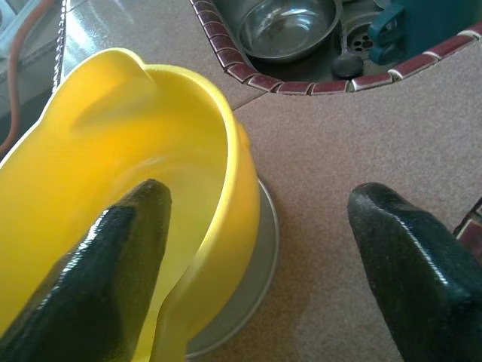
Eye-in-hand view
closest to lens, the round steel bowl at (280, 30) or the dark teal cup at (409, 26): dark teal cup
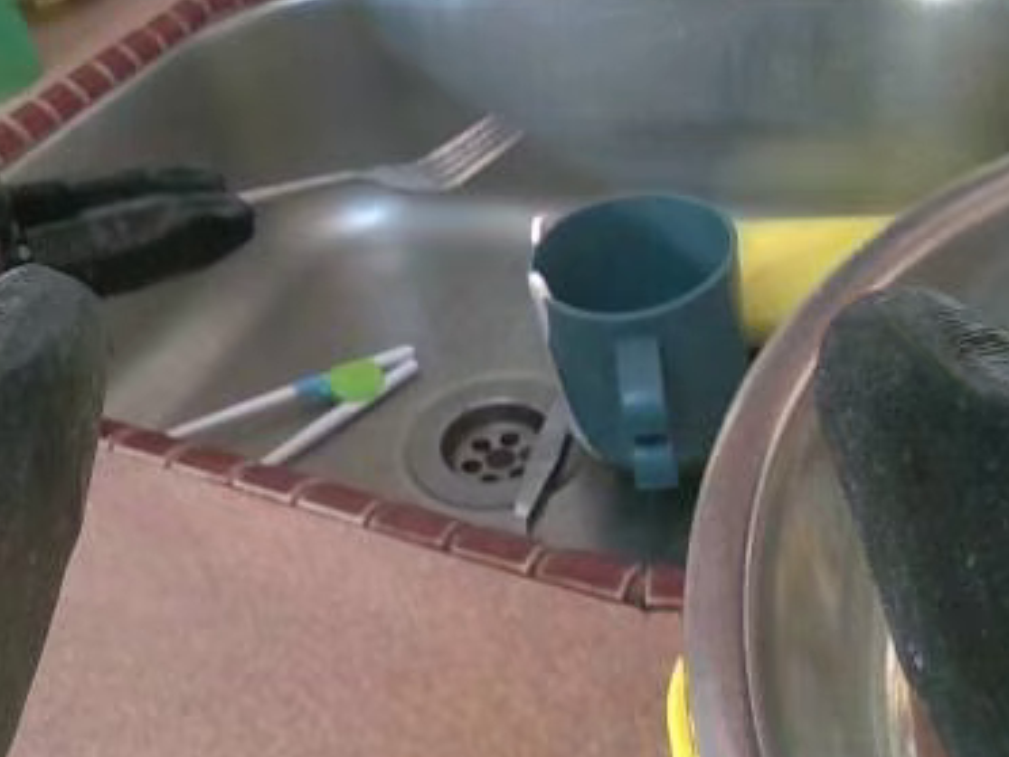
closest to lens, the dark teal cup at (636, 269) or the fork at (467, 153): dark teal cup
